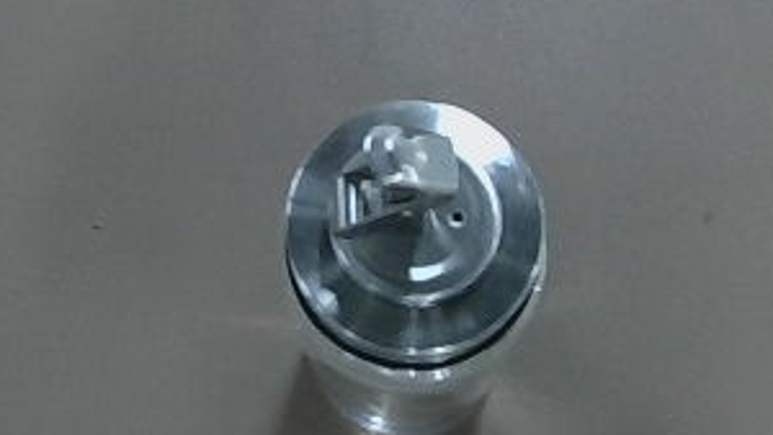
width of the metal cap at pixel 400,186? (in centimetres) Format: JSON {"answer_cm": 5}
